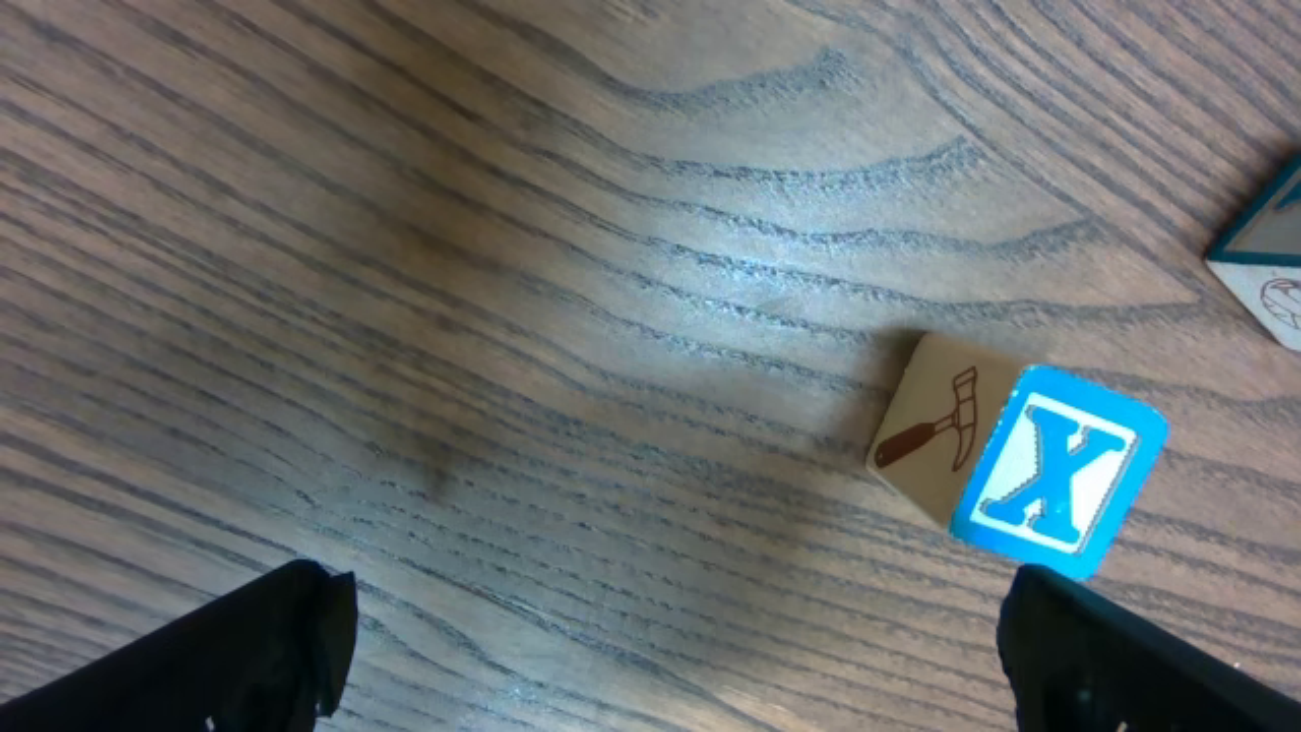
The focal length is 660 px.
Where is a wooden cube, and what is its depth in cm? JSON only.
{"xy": [1019, 450], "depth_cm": 10.5}
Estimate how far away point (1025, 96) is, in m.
0.125
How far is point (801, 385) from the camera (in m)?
0.131
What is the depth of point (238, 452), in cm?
11.9
